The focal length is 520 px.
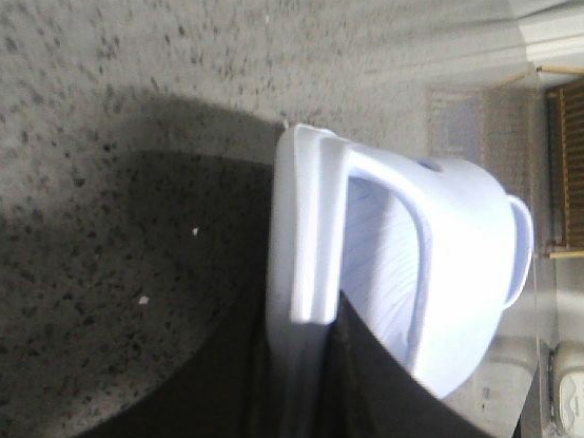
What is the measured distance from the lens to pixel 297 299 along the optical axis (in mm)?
104

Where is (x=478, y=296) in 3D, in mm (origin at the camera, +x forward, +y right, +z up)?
(187, 67, -28)

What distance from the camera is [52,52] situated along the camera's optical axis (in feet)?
0.394

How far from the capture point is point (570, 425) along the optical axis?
47.96 inches

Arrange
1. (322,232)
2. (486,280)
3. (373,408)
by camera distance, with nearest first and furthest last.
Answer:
(373,408) → (322,232) → (486,280)

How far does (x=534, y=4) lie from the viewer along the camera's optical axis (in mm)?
870

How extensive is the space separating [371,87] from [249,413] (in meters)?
0.251

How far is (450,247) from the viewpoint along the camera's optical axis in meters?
0.169

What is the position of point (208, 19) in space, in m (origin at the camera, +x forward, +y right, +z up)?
(0.169, -0.027, 0.065)

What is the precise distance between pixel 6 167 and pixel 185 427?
76 millimetres

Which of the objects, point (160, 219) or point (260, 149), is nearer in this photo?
point (160, 219)

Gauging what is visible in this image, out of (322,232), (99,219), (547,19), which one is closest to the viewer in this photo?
(322,232)

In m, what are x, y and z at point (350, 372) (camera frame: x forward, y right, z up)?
(0.084, 0.009, -0.025)

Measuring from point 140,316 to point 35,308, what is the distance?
0.031 meters

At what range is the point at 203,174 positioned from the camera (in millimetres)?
166

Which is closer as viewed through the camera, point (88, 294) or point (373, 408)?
point (373, 408)

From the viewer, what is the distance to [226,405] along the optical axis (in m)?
0.070

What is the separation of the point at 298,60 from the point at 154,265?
119 mm

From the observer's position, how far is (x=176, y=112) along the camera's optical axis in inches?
6.12

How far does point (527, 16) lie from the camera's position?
3.041ft

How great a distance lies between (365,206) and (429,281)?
0.033 m

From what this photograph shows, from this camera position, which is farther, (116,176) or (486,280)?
(486,280)

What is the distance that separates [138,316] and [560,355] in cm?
136.5
